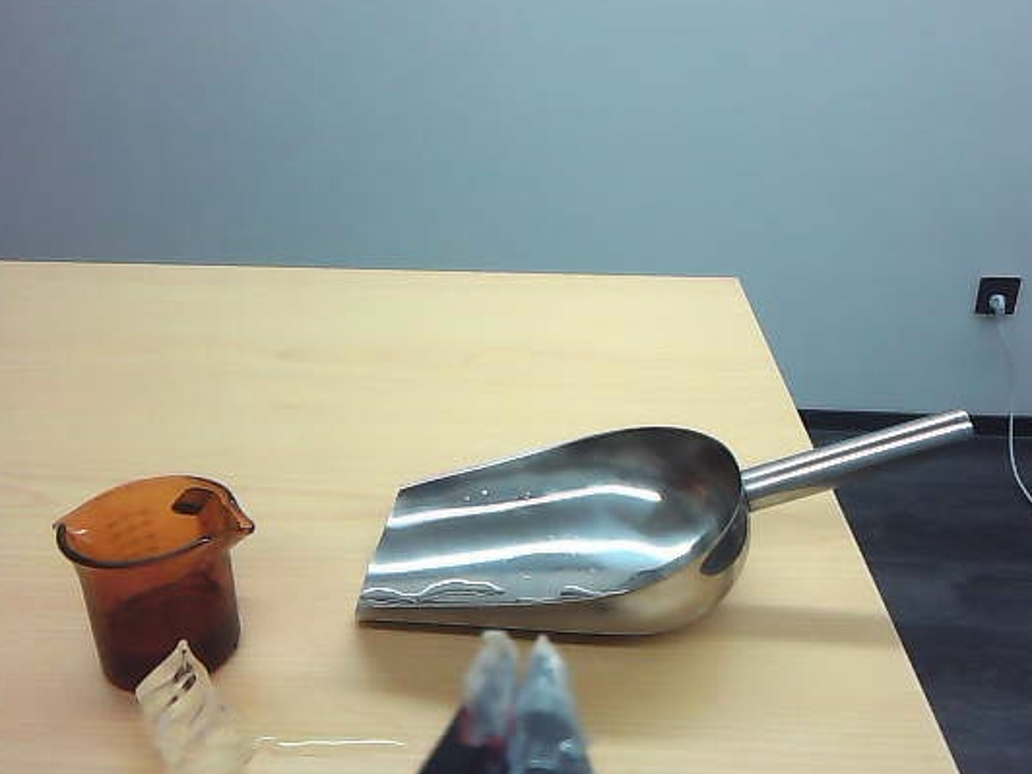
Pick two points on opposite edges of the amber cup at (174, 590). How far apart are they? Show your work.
True span ≈ 7.4 cm
Edges: (136, 481), (199, 658)
Span in pixels = √((199 − 136)² + (658 − 481)²) = 188 px
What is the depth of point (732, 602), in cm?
39.0
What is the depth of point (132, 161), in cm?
181.9
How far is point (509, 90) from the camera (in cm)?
179.5
